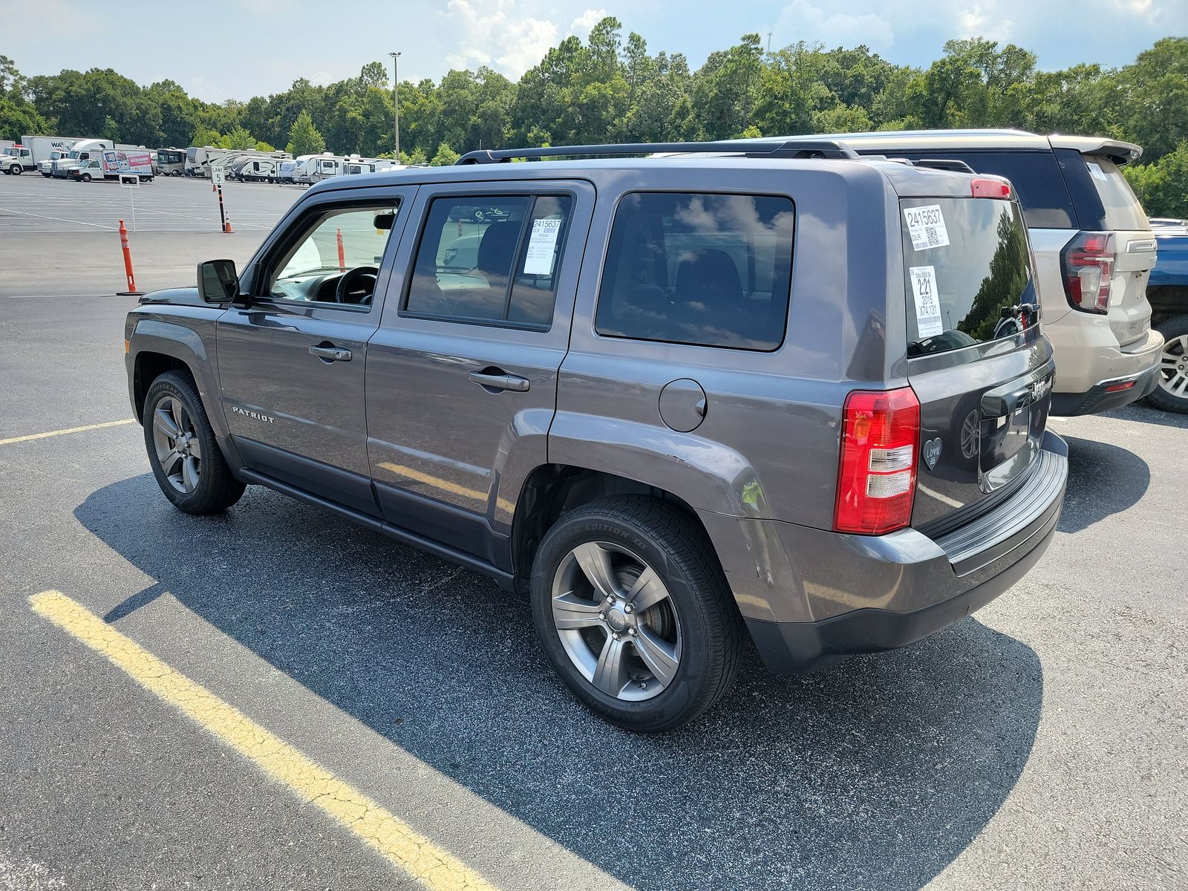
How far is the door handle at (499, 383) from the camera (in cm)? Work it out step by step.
Edge pixels: (469, 379), (530, 384)
True span ≈ 18.5 cm
Span in the image = √((530 − 469)² + (384 − 379)²) = 61 px
Focal length ≈ 820 px
Distance = focal length × true span ÷ span in the image = 820 × 18.5 ÷ 61 = 248.7 cm
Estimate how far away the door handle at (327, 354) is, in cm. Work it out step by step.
Edge pixels: (309, 352), (352, 354)
True span ≈ 15.3 cm
Span in the image = √((352 − 309)² + (354 − 352)²) = 43 px
Distance = focal length × true span ÷ span in the image = 820 × 15.3 ÷ 43 = 291.8 cm
